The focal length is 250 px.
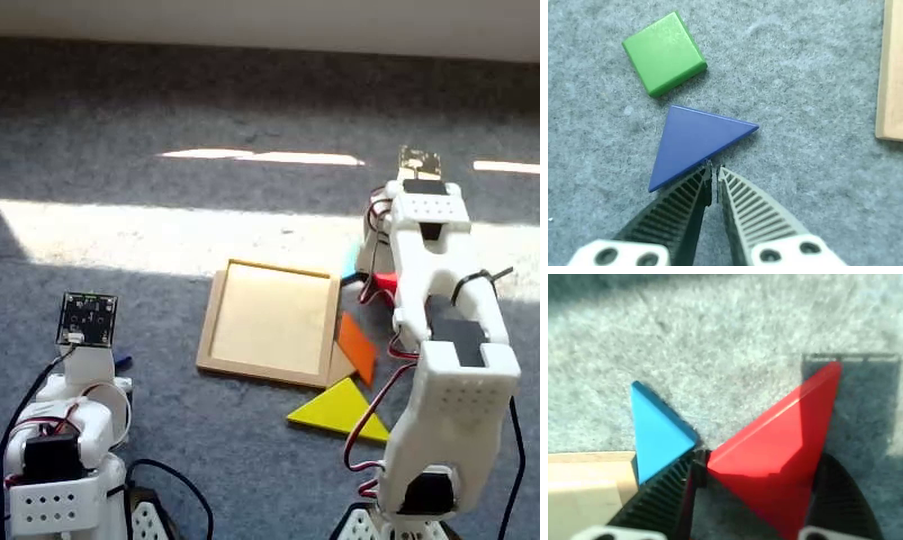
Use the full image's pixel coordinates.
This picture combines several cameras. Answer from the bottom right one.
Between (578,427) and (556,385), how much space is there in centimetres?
2.0

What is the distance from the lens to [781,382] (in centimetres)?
10.3

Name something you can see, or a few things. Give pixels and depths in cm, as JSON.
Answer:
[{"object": "red triangle", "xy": [771, 452], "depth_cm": 10.3}, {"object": "light blue triangle", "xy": [655, 432], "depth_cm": 10.5}]

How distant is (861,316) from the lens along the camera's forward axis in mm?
92

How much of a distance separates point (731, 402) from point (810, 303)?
48mm

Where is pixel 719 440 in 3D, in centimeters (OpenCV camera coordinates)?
(-0.3, 1.5, 11.5)

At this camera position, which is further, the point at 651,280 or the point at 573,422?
the point at 573,422

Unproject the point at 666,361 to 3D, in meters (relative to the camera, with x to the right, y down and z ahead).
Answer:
(-0.023, -0.018, 0.102)

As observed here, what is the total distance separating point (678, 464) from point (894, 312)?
0.100m

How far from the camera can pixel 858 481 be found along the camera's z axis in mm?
121

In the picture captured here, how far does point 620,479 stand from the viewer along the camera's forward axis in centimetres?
11.6

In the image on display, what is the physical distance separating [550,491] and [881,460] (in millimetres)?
159

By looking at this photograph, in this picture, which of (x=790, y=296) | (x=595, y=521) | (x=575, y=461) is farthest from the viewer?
(x=595, y=521)

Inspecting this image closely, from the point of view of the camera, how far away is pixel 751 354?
99 mm

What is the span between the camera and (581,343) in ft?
0.330

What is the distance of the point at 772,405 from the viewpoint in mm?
107

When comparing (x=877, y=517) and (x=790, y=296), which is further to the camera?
(x=877, y=517)

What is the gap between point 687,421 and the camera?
0.112 m
